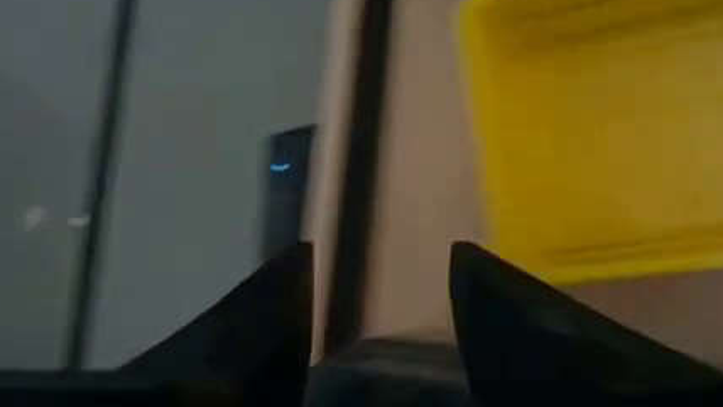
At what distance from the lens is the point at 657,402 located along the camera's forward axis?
0.051 metres

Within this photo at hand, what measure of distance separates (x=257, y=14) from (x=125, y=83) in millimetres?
462

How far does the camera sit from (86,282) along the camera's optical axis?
155.1 cm

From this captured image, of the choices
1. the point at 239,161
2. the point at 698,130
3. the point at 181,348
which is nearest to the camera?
the point at 181,348

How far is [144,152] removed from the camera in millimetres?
1516

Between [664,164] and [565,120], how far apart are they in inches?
1.75

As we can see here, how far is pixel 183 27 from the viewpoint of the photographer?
4.940 feet

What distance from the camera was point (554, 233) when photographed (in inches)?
9.71

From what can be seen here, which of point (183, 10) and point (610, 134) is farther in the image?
point (183, 10)

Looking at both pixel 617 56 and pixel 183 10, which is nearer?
pixel 617 56

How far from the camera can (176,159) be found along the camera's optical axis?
1.479 meters

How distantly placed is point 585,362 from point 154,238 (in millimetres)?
1544

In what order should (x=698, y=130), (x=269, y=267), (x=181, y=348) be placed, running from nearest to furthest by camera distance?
(x=181, y=348) < (x=269, y=267) < (x=698, y=130)

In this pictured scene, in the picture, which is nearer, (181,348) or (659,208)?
(181,348)

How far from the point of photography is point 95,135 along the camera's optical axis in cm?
157.9

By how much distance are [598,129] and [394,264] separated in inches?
4.64

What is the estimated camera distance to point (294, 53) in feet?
4.492

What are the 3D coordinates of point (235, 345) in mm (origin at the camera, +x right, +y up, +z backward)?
(-15, -17, -65)

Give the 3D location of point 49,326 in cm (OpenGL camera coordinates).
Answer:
(-91.6, -36.2, -158.1)

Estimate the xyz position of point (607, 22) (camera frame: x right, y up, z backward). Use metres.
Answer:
(0.107, 0.079, -0.237)

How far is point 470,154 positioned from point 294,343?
0.699ft

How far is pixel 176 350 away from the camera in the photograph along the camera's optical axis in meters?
0.064

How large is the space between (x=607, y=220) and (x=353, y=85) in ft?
0.476
